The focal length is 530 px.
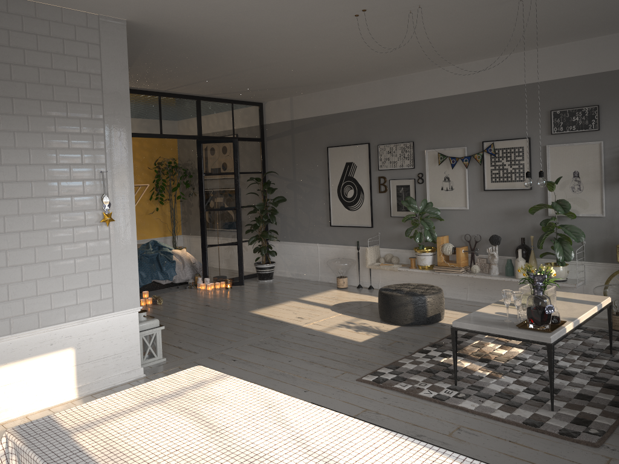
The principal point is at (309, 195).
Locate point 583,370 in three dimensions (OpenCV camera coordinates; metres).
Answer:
(2.16, 1.38, 4.21)

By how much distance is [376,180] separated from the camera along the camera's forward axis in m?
7.73

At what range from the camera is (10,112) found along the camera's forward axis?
3.79m

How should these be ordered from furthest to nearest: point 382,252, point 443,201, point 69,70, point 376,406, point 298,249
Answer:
point 298,249, point 382,252, point 443,201, point 69,70, point 376,406

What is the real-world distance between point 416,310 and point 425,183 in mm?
2084

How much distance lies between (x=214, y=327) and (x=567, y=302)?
11.9 ft

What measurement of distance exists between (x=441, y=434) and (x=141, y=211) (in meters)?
8.39

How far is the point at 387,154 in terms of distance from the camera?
24.8ft

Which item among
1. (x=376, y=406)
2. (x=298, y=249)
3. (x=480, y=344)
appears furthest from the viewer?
(x=298, y=249)

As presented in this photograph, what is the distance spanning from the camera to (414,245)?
7.34 metres

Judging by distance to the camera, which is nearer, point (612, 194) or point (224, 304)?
point (612, 194)

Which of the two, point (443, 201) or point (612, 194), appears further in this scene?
point (443, 201)

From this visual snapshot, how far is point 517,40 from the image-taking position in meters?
5.68

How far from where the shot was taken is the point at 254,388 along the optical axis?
211cm

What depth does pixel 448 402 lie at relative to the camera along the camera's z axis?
3.70m

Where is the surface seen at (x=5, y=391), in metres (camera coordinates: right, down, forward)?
(-2.14, 1.38, 3.77)

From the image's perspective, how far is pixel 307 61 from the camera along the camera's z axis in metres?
6.28

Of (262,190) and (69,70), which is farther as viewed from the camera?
(262,190)

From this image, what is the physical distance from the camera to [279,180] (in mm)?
9107

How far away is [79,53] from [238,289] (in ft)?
15.7

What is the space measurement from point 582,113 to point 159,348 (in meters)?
4.97

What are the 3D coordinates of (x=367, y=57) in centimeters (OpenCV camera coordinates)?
(67, -159, 618)

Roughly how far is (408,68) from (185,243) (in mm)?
6294
